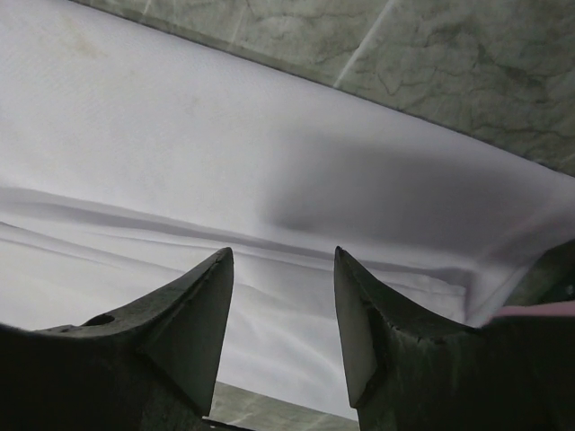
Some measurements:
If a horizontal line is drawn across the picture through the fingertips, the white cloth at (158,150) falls above it.
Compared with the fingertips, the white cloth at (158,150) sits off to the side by 6 cm to the left.
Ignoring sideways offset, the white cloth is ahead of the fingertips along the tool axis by 4 cm.
